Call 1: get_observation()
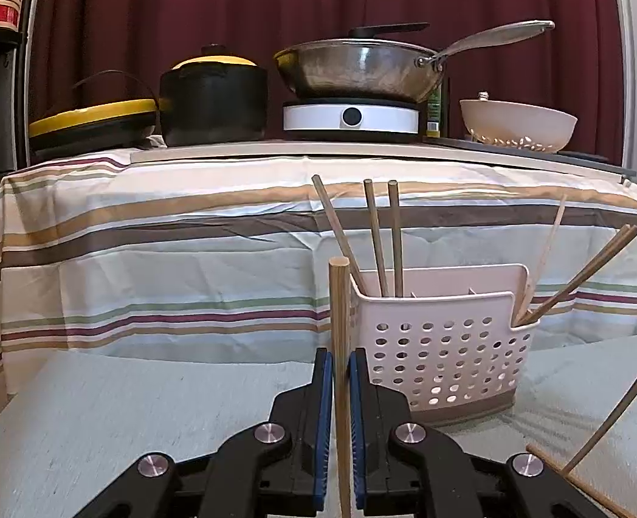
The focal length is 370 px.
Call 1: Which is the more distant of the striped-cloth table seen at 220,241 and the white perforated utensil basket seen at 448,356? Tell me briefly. The striped-cloth table is farther.
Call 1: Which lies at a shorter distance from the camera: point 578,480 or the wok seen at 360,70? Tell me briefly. Point 578,480 is closest.
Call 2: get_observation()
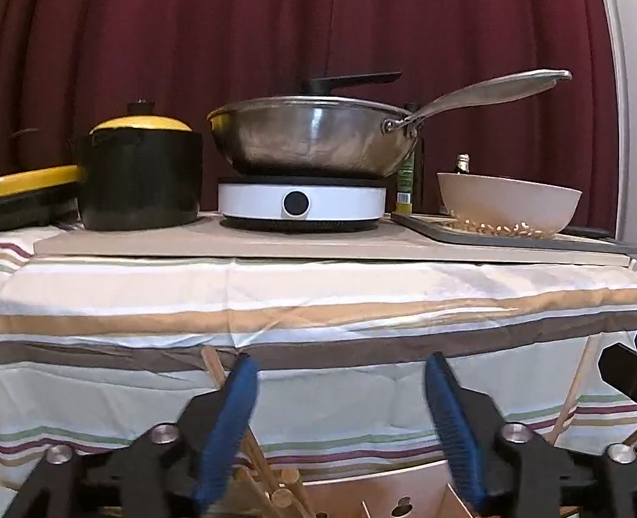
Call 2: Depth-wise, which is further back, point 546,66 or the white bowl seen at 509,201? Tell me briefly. Point 546,66, it's more distant.
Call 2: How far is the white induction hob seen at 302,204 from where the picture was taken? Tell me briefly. 43.9 cm or so.
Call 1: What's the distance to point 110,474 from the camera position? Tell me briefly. Somewhere near 25.8 cm.
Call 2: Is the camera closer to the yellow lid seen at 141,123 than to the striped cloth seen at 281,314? Nope.
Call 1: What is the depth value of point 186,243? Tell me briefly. The camera is 49.8 cm from point 186,243.
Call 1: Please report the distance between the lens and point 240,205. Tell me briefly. Its depth is about 47.9 cm.
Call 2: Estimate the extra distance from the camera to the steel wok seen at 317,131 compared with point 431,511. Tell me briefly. The steel wok seen at 317,131 sits 20.2 cm further back.
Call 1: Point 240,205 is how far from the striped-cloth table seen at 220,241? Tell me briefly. Roughly 5.7 cm in a straight line.
